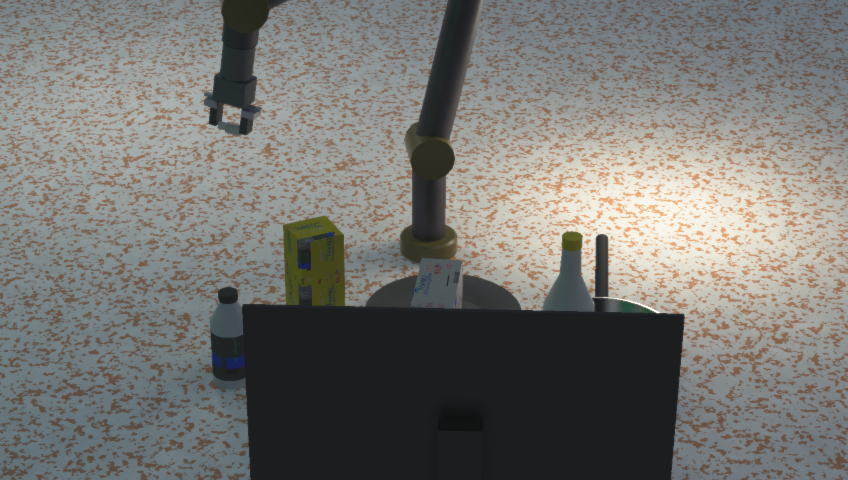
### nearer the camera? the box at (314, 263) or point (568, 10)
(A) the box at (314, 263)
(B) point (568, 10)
A

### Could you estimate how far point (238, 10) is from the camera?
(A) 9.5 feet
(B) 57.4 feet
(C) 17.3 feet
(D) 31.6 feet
A

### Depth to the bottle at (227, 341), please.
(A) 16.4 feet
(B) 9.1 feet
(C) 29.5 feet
B

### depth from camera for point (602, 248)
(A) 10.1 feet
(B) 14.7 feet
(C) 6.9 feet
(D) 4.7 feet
A

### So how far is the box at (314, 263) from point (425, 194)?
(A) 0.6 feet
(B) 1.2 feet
B

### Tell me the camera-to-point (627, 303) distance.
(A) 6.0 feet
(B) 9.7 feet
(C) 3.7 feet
B

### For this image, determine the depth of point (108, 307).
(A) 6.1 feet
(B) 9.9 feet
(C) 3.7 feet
B

